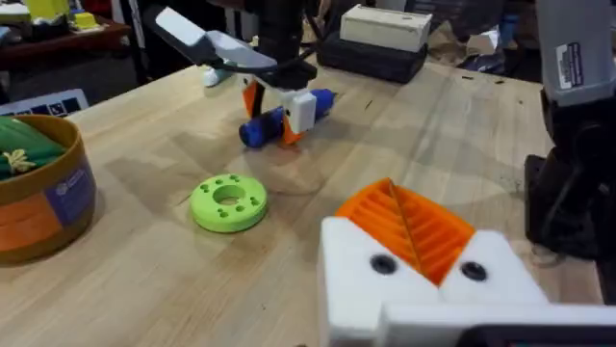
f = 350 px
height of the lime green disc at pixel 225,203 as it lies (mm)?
22mm.
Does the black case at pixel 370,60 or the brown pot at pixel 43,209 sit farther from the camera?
The black case.
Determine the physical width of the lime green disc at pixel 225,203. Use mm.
83mm.
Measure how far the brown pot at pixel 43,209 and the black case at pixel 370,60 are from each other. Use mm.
664mm.
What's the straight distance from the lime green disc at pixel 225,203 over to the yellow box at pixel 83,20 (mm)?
1396mm.
